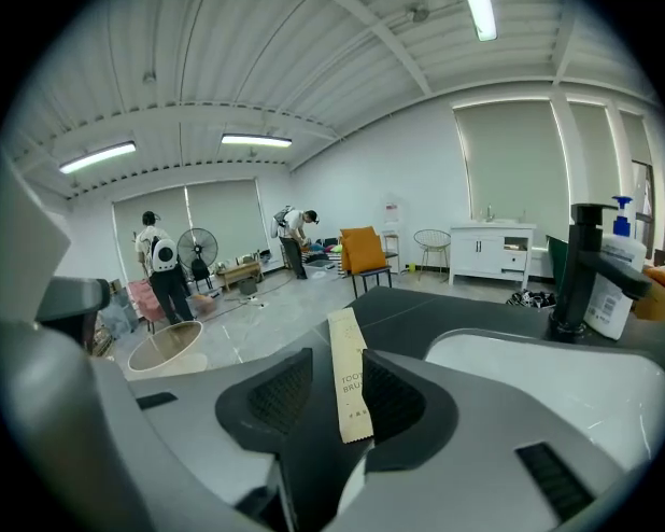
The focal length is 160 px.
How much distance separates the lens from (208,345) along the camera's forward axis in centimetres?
145.4

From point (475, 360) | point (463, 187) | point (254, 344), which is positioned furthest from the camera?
point (463, 187)

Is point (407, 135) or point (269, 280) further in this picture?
point (269, 280)

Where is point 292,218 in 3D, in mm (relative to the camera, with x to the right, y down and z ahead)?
(-707, -841, 2752)

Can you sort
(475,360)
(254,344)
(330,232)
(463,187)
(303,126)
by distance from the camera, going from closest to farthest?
1. (475,360)
2. (254,344)
3. (463,187)
4. (303,126)
5. (330,232)

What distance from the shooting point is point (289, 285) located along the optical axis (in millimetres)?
3059

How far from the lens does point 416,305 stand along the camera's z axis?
0.33 meters

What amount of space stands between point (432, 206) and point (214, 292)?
3.95 metres

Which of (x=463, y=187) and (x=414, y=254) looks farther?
(x=414, y=254)

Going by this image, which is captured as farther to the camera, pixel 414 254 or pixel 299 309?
pixel 414 254

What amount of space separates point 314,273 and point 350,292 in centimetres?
106.4

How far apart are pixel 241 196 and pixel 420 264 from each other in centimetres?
437.8

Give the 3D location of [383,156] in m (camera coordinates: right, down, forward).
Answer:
(0.913, -1.989, 2.561)

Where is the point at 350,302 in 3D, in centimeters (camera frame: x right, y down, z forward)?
(22.9, 46.7, 205.9)

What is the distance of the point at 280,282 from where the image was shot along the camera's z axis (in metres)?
3.33

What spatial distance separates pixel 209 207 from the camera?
322.6 cm

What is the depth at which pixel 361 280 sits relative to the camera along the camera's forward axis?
2.70m

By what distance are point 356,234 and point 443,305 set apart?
1.53m

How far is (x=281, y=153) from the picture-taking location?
3542mm

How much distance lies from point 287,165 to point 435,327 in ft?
17.30

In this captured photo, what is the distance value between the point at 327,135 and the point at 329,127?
20.4 cm

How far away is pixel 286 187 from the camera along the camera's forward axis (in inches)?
173.21

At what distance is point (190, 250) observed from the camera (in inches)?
104.90
